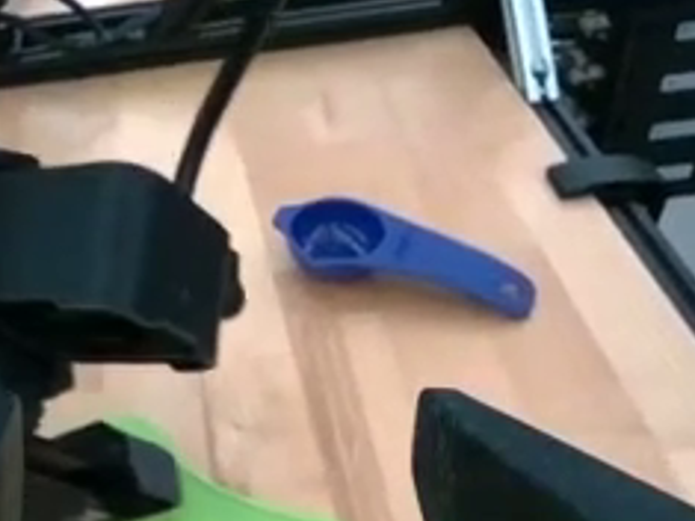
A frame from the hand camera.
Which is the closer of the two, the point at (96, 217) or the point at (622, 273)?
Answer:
The point at (96, 217)
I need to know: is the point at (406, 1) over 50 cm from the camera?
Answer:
Yes
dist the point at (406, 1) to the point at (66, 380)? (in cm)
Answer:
54.5 cm
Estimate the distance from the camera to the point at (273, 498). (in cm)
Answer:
40.1 cm
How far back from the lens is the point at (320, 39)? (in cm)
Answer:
69.9 cm
